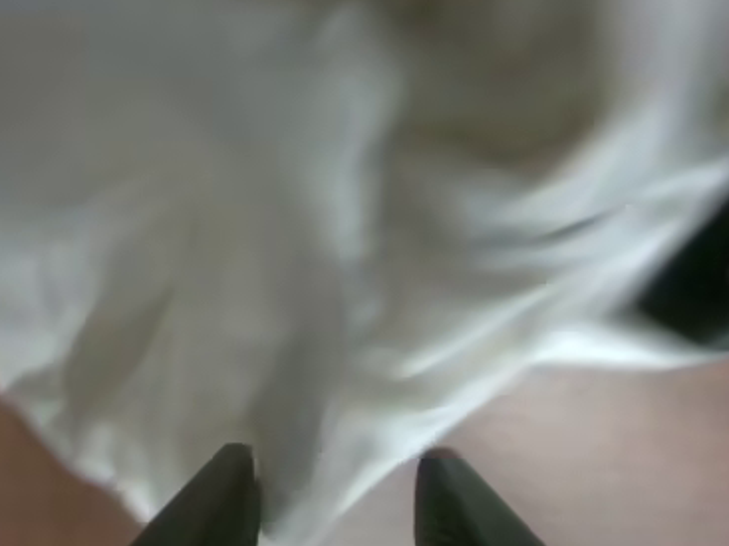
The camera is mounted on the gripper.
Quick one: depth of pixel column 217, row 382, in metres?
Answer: Maybe 0.183 m.
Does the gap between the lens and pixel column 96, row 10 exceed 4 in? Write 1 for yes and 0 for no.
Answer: 1
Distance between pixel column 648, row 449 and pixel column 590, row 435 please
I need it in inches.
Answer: The distance is about 1.1 in.
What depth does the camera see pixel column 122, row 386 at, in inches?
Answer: Around 7.1 in.
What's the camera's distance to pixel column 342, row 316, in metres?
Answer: Looks like 0.178 m.
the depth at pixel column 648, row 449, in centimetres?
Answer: I'd say 24.4 cm.
